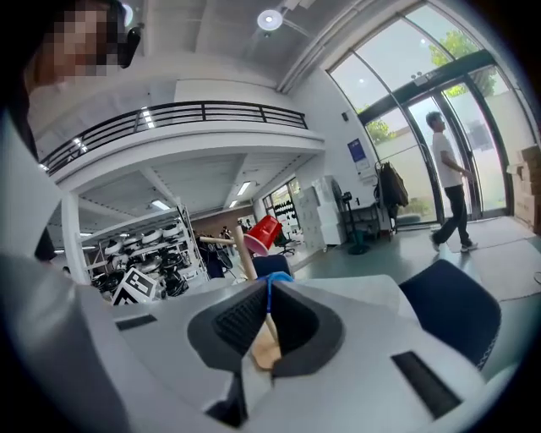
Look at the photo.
Prompt: dist the spot at pixel column 292, row 151 to the spot at pixel column 201, row 139 (meters)?
Response: 1.88 m

Prompt: How far does the spot at pixel column 231, row 147 sit from the spot at pixel column 248, row 174 (meters)?
Response: 1.99 m

Prompt: So is the spot at pixel column 260, row 121 further from the camera than 5 m, would you say? Return a boolean.
Response: False

Prompt: distance from camera to the spot at pixel column 201, row 139 (meters)?
Response: 1.63 m

Prompt: Using depth, how far is the spot at pixel column 285, row 153 from the spot at pixel column 260, row 121 (meters)?
Response: 1.08 m

Prompt: between the spot at pixel column 285, row 153 and the spot at pixel column 292, row 151 which is further from camera
Response: The spot at pixel column 285, row 153

Prompt: What's the distance to the spot at pixel column 248, row 174 from the camera position (meters)?
Response: 3.85 m

Prompt: From the viewpoint of this shot, is the spot at pixel column 231, row 147 under 1 m away? Return a boolean.
Response: False

